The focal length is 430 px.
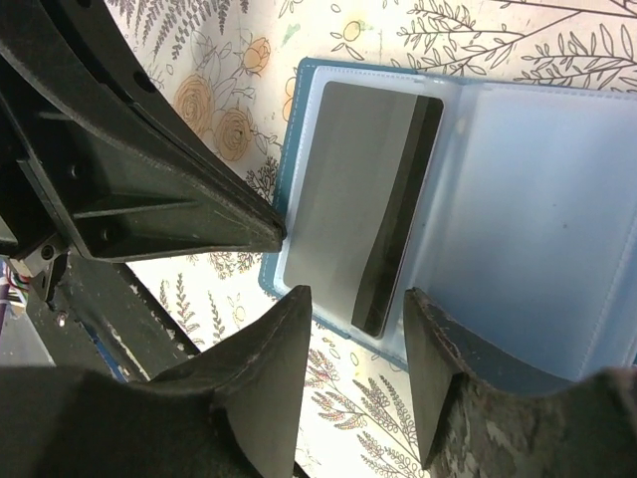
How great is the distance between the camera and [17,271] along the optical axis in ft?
0.59

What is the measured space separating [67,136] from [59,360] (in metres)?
0.27

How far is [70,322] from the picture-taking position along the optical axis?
35.0 cm

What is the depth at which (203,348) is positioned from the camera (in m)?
0.24

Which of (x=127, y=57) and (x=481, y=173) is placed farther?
(x=127, y=57)

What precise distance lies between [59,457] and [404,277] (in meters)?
0.12

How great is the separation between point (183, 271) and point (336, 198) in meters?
0.12

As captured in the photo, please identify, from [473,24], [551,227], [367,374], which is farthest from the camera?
[367,374]

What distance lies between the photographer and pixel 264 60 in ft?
0.68

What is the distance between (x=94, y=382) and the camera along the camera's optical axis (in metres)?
0.04

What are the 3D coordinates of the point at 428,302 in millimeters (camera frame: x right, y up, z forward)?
(32, -18, 122)

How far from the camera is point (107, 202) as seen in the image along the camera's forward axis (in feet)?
0.59

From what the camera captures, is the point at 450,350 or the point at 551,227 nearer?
the point at 450,350

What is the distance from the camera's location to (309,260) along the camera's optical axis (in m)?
0.17

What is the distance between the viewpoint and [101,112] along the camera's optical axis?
15.4cm

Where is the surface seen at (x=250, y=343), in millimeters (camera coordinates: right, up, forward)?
(-14, -22, 94)

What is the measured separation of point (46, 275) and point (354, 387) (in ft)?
1.00

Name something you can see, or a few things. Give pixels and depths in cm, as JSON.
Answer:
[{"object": "dark card", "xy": [371, 198], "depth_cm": 15.4}]
